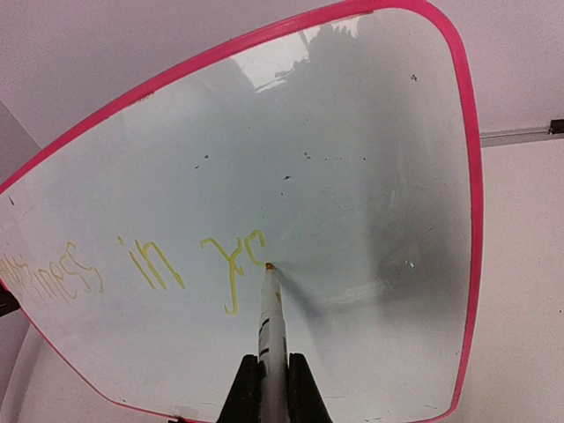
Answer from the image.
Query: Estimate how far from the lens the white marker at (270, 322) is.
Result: Roughly 10.9 centimetres
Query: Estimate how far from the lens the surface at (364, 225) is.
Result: Roughly 12.4 centimetres
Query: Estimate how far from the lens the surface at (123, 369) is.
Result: Roughly 24.3 centimetres
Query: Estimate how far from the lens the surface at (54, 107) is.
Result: Roughly 54.0 centimetres
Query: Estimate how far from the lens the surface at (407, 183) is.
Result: Roughly 11.2 centimetres
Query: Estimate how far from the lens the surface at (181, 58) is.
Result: Roughly 42.7 centimetres
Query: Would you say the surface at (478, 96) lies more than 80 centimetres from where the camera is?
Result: No
